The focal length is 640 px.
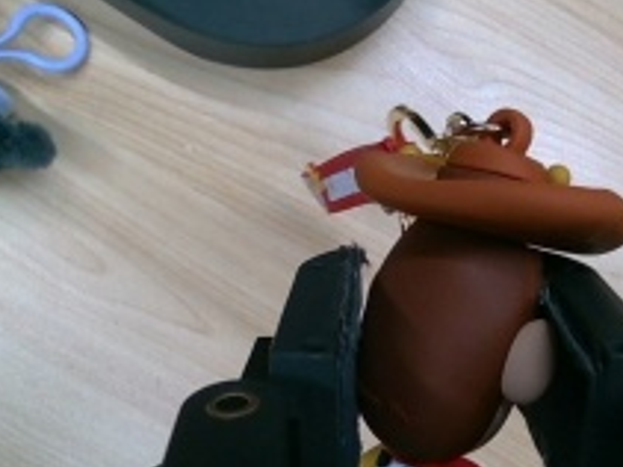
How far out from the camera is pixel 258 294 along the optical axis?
0.276 metres

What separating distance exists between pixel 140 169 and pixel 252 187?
0.046 metres

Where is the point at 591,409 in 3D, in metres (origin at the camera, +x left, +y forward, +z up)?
(-0.033, 0.070, -0.020)

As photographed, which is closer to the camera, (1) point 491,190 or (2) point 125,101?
(1) point 491,190

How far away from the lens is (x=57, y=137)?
0.277 meters

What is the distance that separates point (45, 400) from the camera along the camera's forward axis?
26.9cm

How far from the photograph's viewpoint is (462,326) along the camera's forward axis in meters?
0.083

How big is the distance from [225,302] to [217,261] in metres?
0.018

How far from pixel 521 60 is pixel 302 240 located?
12.9 centimetres

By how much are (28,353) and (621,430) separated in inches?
9.88

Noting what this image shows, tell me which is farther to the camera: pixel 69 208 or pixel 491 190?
pixel 69 208

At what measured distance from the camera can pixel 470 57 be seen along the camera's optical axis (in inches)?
11.32

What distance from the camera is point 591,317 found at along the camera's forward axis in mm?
77

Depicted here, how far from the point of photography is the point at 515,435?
0.278 m

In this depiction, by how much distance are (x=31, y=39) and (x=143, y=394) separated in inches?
5.93

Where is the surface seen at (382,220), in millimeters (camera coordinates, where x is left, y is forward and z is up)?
(-32, 281, 6)

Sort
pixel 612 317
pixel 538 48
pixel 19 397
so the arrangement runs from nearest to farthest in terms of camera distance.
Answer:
pixel 612 317 < pixel 19 397 < pixel 538 48

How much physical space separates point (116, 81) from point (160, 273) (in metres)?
0.081

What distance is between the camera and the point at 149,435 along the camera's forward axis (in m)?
0.270

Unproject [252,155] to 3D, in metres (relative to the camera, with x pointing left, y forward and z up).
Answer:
(0.024, 0.280, 0.033)

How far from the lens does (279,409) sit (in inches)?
2.72

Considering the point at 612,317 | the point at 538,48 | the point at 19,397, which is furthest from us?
the point at 538,48

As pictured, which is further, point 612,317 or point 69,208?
point 69,208
